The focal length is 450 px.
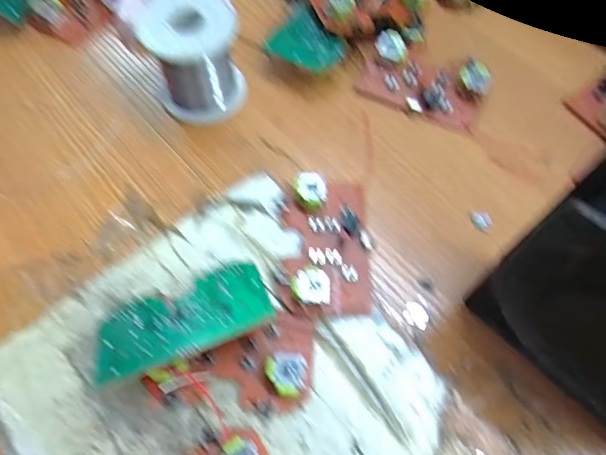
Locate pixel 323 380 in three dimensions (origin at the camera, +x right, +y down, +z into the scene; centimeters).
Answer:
(1.1, 8.4, 24.5)

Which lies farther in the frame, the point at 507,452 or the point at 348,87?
the point at 348,87

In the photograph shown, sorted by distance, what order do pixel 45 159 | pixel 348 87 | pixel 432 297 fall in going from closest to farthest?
1. pixel 432 297
2. pixel 45 159
3. pixel 348 87

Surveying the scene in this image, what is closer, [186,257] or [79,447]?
[79,447]

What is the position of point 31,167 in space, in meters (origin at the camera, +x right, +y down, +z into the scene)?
(-0.181, -0.040, 0.297)

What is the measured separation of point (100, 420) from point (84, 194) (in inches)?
5.53

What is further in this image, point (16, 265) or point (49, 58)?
point (49, 58)

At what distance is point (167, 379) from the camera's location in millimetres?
229

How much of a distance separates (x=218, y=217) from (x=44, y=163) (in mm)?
125

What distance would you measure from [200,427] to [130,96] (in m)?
0.237

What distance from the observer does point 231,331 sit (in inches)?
8.64

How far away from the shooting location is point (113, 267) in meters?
0.272

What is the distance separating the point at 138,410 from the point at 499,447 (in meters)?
0.191

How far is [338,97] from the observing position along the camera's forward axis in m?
0.329

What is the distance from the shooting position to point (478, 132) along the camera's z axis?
320 mm

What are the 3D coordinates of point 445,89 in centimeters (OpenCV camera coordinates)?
(10.5, -10.2, 32.9)

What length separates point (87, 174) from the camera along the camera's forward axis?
297mm

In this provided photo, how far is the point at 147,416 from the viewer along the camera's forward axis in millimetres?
235

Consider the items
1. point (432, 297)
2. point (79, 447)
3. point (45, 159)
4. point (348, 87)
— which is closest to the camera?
point (79, 447)

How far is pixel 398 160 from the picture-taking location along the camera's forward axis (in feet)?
1.020

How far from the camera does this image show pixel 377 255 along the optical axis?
0.908 ft

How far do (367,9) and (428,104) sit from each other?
0.087 meters

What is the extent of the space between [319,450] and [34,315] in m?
0.179
